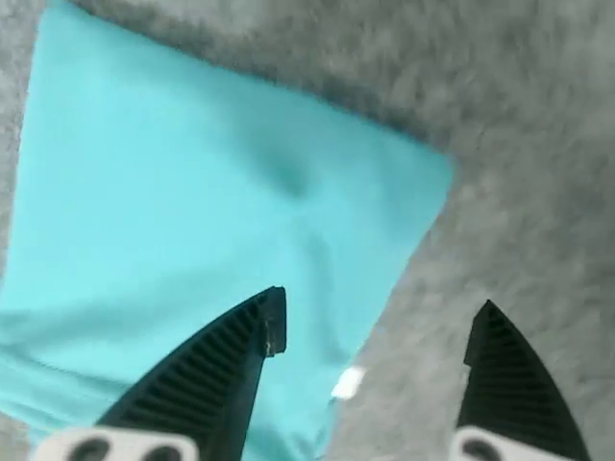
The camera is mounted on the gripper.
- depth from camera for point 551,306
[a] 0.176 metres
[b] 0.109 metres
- a
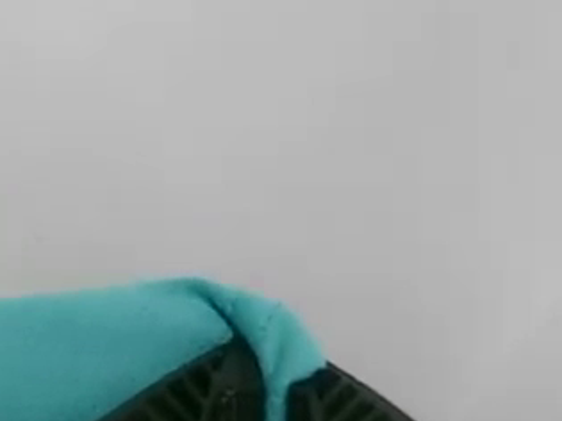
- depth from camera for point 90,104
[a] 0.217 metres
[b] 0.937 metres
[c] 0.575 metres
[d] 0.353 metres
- c
